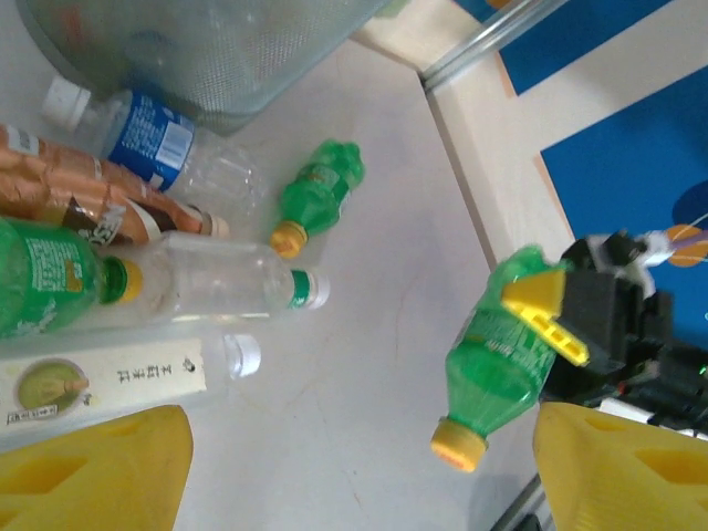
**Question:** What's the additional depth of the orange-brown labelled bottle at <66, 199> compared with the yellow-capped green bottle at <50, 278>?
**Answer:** 3.6 centimetres

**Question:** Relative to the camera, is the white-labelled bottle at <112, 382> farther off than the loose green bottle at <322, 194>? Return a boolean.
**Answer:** False

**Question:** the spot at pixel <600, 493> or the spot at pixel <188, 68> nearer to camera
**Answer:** The spot at pixel <600, 493>

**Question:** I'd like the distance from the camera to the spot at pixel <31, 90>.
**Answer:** 30.9 centimetres

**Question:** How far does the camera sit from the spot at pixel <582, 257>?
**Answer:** 33.9 centimetres

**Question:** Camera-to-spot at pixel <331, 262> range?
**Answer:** 46.9 centimetres

